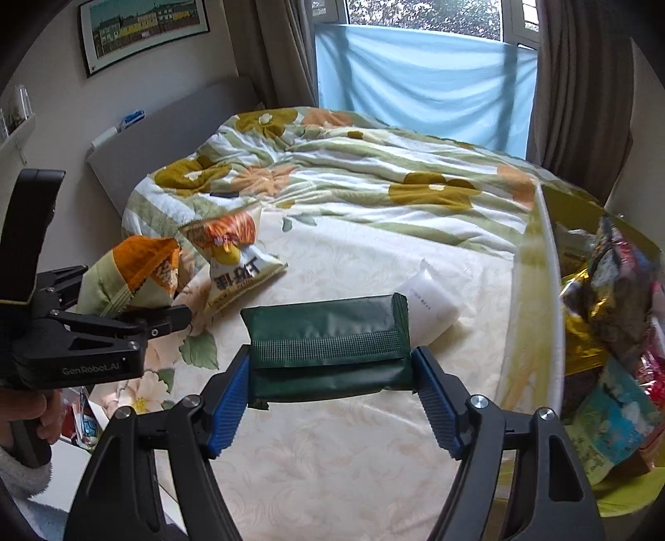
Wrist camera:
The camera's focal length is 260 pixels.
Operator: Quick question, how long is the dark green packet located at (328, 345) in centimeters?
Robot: 7.1 cm.
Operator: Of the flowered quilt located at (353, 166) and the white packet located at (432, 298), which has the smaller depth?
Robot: The white packet.
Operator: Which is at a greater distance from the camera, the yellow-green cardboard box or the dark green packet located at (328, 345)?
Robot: The yellow-green cardboard box.
